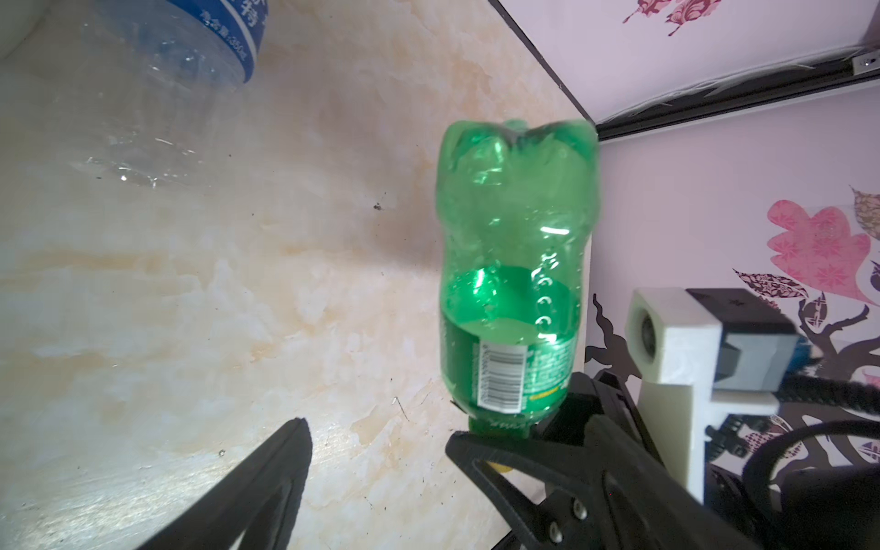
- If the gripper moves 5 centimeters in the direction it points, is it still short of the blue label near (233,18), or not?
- yes
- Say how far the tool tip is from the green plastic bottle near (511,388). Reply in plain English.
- Distance from the claw tips to the green plastic bottle near (511,388) is estimated at 3.4 centimeters.
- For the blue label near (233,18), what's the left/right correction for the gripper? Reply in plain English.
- To line the gripper up with the blue label near (233,18), it needs to move 10.6 centimeters to the left.
